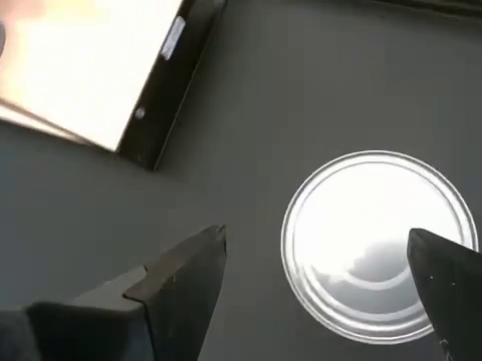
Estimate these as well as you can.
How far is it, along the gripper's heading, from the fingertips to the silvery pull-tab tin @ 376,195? 4.4 centimeters.
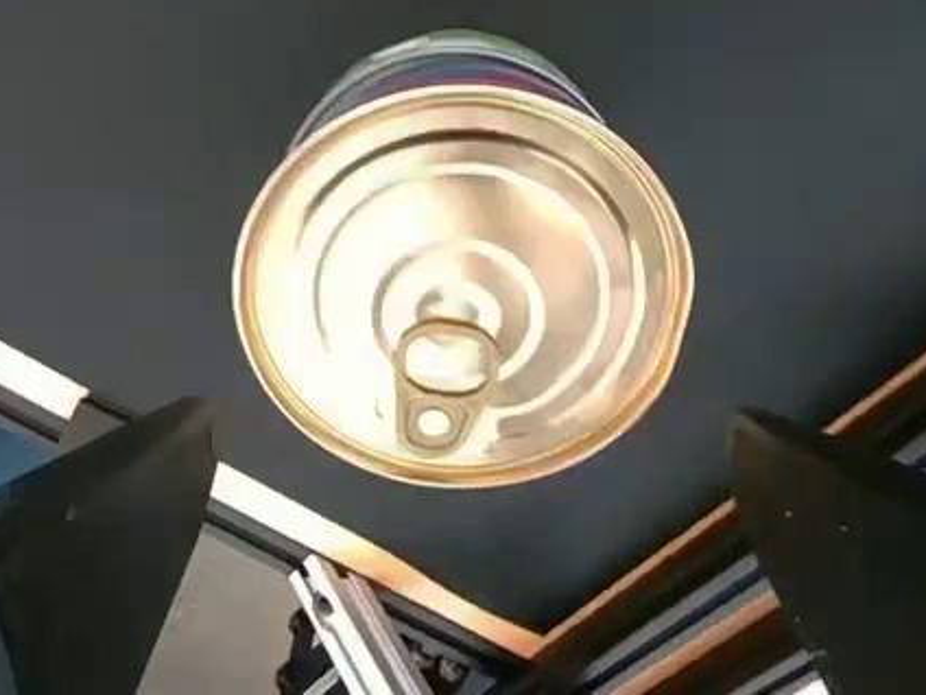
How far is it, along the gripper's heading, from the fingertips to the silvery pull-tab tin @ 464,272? 2.9 centimeters.
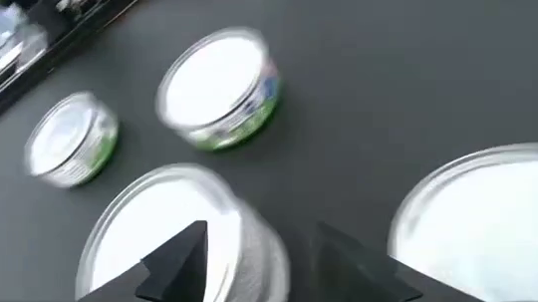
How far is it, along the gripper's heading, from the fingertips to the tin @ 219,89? 12.5 centimeters.
